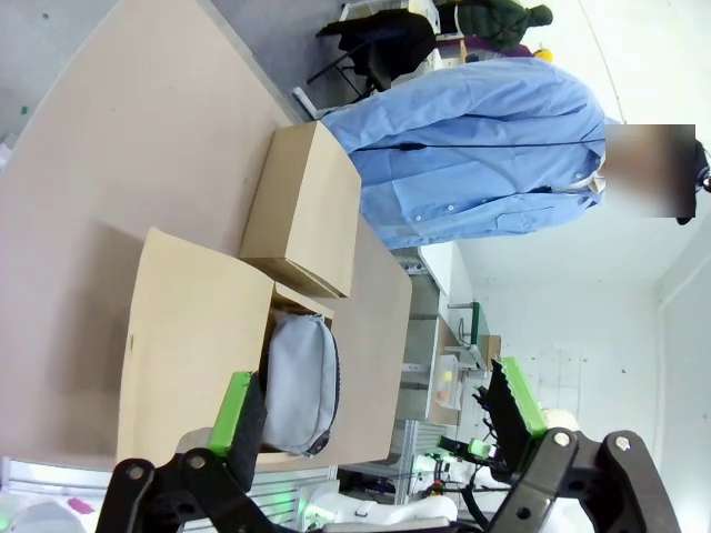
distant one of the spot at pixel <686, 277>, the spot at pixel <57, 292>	The spot at pixel <686, 277>.
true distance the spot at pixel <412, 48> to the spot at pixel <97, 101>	206.2 cm.
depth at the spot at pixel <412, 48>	200.6 cm.
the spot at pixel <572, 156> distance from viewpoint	80.2 cm.
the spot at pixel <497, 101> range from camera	74.9 cm.
